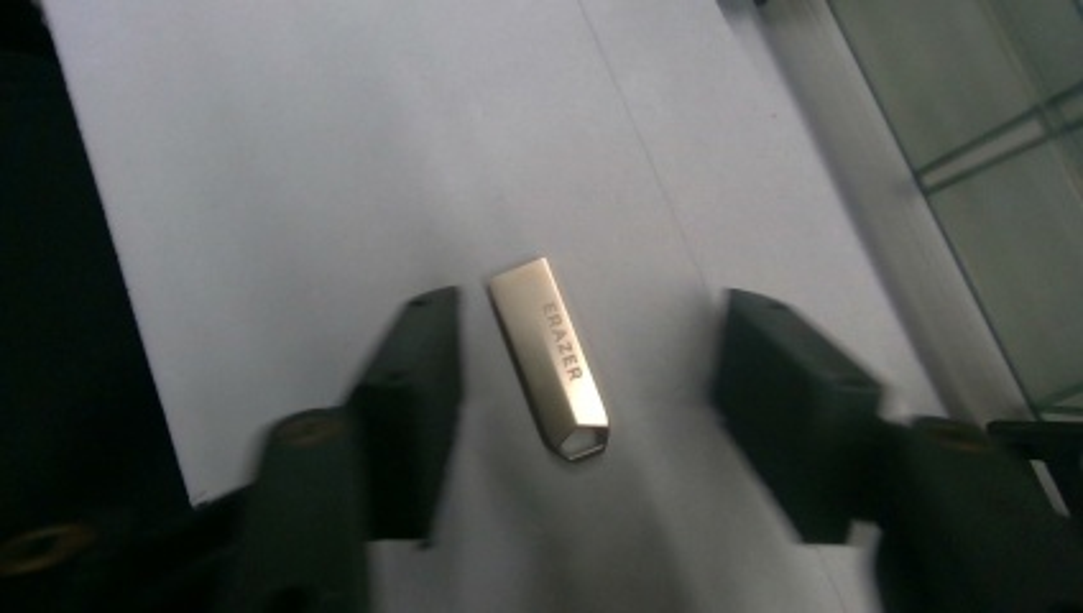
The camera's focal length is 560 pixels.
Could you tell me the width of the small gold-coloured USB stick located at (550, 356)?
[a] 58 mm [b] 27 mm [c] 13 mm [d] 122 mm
[c] 13 mm

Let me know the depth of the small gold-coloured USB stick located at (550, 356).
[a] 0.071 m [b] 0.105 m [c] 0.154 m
[b] 0.105 m

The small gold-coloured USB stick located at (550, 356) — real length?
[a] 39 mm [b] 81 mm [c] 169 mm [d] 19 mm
[a] 39 mm

